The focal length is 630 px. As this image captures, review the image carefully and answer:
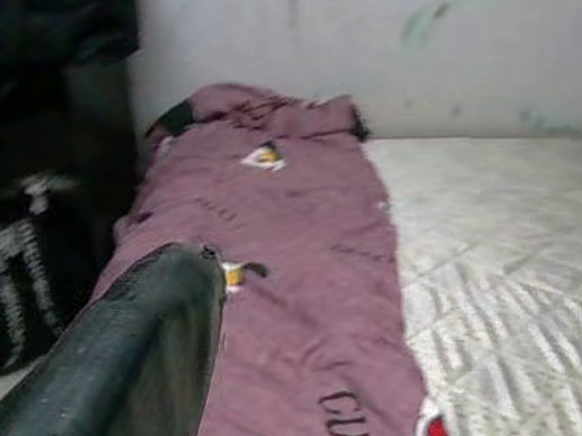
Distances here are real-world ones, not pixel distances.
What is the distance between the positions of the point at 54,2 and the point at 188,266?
1.157 meters

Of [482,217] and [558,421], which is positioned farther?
[482,217]

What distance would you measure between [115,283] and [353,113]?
4.677 ft

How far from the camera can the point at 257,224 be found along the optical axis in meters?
1.054

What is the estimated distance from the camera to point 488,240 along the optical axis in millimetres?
1020

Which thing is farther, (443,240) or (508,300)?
(443,240)

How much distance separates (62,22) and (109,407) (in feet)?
3.879

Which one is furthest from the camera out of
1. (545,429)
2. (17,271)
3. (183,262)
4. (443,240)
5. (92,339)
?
(17,271)

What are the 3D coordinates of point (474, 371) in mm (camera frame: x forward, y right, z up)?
(703, 212, -178)

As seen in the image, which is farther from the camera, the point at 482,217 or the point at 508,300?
the point at 482,217

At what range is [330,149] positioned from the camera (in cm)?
137.2

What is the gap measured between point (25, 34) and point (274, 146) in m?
0.486

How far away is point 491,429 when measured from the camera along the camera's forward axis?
618 millimetres

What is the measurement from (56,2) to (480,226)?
80.8 cm

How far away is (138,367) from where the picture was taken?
0.068 m

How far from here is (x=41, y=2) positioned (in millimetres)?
1120

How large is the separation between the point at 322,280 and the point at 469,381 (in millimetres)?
262

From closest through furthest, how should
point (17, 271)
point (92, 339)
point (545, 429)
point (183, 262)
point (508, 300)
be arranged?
point (92, 339) → point (183, 262) → point (545, 429) → point (508, 300) → point (17, 271)

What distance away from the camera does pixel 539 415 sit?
630 mm

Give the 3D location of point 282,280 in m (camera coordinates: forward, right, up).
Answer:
(0.882, -0.010, -0.087)

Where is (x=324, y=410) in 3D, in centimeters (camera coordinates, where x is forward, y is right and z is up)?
(62.5, 3.4, -19.3)

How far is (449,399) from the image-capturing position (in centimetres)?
66.4

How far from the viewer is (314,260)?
927 millimetres
